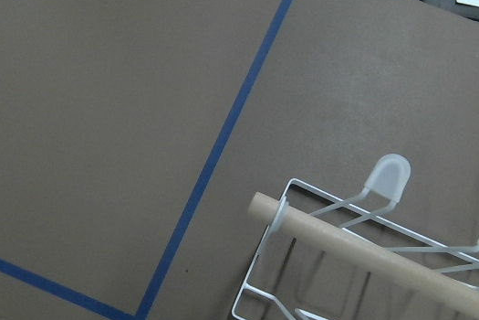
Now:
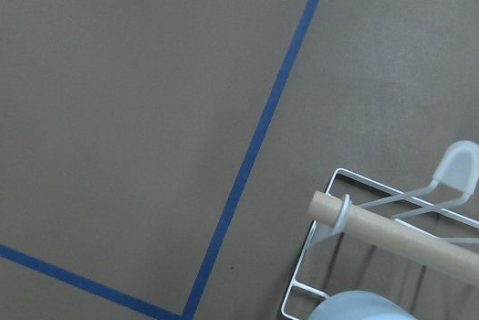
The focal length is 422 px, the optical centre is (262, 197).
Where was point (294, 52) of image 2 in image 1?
[256, 69]
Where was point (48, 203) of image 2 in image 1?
[8, 201]
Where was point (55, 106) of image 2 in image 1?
[20, 107]
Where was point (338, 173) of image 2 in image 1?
[292, 183]
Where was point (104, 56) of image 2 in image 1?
[73, 61]
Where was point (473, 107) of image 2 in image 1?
[418, 129]
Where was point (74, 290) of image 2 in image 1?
[28, 287]
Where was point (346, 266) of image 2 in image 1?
[296, 272]
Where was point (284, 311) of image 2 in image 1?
[234, 313]
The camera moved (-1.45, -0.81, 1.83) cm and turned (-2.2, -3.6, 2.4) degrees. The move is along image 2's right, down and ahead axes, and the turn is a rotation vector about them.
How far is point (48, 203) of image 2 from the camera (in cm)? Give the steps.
Match in image 1: (8, 201)
Lens distortion: small
Corrected for the turn = (8, 201) rotated by (2.2, 3.6, -2.4) degrees = (43, 195)
Shift in y = 195 - 203 = -8 px, too small to triangulate
Depth ≈ 37.5 cm
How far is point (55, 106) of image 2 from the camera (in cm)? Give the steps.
Match in image 1: (20, 107)
Lens distortion: small
Corrected for the turn = (20, 107) rotated by (2.2, 3.6, -2.4) degrees = (48, 103)
Shift in x = 48 - 55 = -7 px, too small to triangulate
Depth ≈ 39.1 cm
